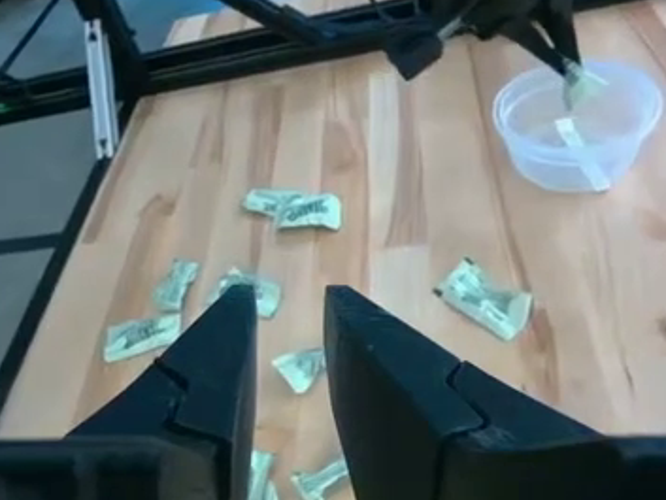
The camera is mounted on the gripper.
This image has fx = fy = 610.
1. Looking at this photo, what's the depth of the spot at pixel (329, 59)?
About 0.666 m.
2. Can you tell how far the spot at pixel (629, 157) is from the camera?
About 0.437 m.
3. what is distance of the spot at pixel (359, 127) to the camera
About 0.574 m.
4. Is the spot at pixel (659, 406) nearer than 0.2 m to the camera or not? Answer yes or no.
No.
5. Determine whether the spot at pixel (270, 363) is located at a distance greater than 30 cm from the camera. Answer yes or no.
Yes.
